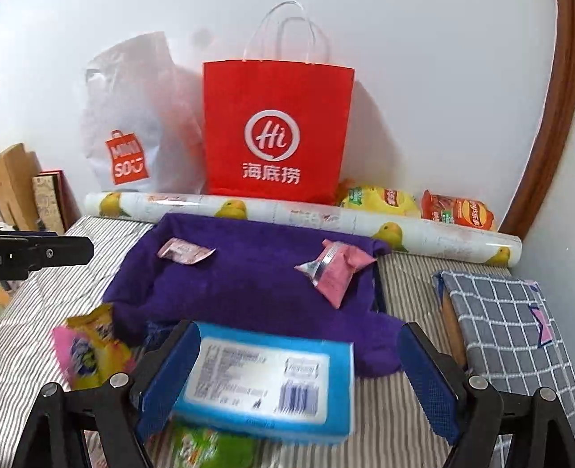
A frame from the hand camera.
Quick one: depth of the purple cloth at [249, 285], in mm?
Relative to the camera, the purple cloth at [249, 285] sits at a depth of 356 mm.
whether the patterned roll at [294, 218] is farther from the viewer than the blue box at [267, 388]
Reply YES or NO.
YES
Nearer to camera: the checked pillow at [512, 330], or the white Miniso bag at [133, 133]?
In the depth comparison of the checked pillow at [512, 330] and the white Miniso bag at [133, 133], the closer one is the checked pillow.
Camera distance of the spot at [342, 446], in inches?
The depth of the spot at [342, 446] is 7.8 in.
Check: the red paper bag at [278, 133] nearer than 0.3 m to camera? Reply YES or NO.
NO
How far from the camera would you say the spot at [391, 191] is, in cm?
Along the camera's viewing axis, the spot at [391, 191] is 49.8 cm out.
